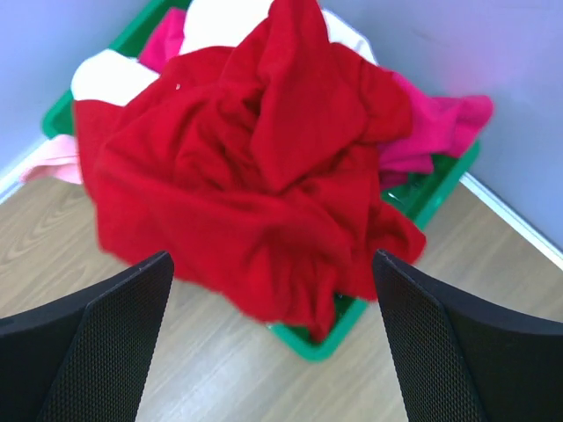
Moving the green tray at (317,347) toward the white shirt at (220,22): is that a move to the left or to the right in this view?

left

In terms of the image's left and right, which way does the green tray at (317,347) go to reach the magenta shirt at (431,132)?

right

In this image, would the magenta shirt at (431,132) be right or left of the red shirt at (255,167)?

right

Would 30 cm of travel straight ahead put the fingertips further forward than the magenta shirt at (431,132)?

yes

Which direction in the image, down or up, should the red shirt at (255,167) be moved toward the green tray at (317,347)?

down

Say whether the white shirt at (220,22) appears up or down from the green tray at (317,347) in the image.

up

